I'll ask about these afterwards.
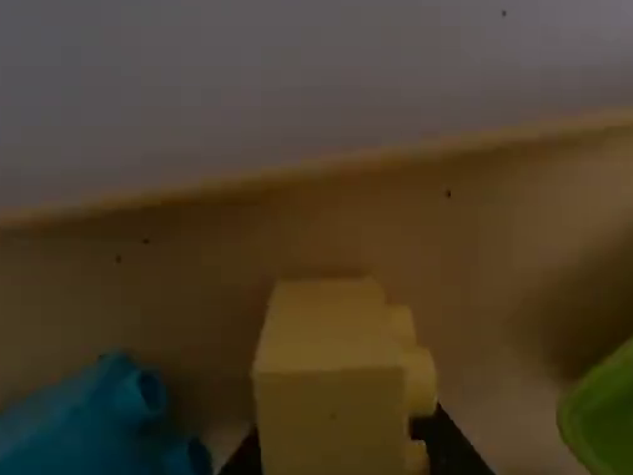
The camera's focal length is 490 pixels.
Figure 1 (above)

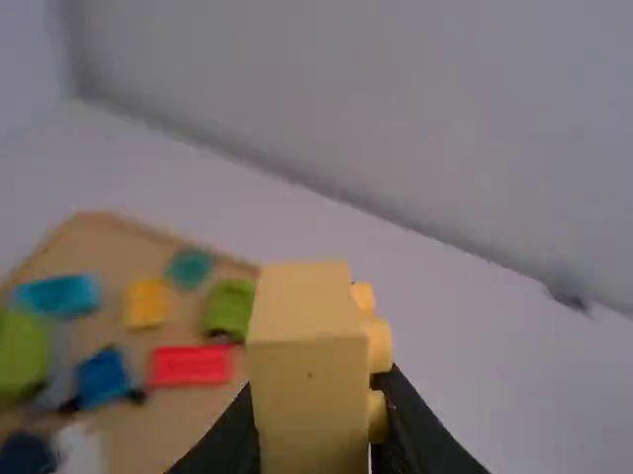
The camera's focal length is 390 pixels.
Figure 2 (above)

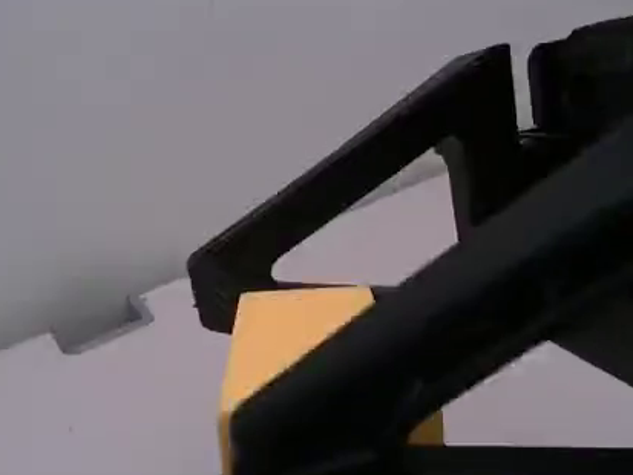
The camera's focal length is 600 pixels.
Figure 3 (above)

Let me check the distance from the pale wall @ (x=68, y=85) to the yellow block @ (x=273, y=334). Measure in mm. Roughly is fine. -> 354 millimetres
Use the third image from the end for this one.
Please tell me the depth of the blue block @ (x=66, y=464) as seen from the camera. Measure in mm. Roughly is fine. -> 78 millimetres
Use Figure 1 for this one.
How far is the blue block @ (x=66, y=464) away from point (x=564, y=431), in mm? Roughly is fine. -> 82 millimetres
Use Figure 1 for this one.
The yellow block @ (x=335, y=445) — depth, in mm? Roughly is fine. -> 65 millimetres
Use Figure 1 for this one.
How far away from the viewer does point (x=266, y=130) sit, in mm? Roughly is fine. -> 90 millimetres
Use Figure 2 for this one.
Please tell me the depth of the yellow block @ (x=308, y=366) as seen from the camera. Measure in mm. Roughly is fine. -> 64 millimetres
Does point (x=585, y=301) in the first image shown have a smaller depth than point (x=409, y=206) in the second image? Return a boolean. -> true
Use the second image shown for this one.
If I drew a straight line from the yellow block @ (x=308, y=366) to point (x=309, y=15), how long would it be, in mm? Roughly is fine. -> 442 millimetres
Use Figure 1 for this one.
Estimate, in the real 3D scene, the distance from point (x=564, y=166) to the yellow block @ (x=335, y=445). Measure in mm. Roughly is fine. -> 65 millimetres
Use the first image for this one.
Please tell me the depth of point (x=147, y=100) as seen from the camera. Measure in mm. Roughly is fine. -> 89 millimetres
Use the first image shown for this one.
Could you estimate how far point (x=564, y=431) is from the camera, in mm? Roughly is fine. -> 81 millimetres
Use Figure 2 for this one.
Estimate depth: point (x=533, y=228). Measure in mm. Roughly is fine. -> 521 millimetres
